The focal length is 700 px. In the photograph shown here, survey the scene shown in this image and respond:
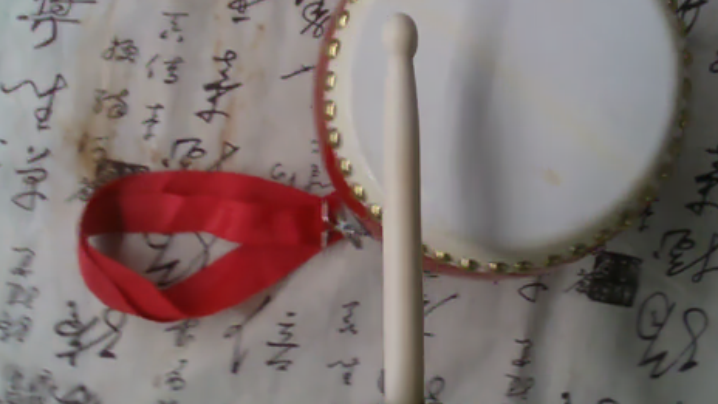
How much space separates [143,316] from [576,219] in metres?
0.25

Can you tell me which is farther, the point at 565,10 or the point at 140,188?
the point at 140,188

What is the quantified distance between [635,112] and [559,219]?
5.7cm

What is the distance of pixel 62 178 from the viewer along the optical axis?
429 mm

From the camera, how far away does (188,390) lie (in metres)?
0.43

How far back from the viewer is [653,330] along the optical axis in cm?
40.8

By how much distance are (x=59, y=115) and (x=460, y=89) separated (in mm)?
253

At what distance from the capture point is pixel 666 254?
408 millimetres

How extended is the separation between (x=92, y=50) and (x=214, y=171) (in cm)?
9.9

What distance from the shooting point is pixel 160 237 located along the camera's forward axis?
0.43 meters

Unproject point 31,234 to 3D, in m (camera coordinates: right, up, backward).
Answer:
(-0.192, -0.020, -0.431)

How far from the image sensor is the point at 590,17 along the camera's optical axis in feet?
0.97

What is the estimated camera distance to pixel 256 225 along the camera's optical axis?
0.40 metres

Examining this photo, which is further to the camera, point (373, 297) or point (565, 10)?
point (373, 297)

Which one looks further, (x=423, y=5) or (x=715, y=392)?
(x=715, y=392)

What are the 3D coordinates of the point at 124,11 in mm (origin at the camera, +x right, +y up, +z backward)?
(-136, 111, -426)

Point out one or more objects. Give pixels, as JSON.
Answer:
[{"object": "stick", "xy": [403, 219]}]

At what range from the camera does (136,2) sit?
1.395ft
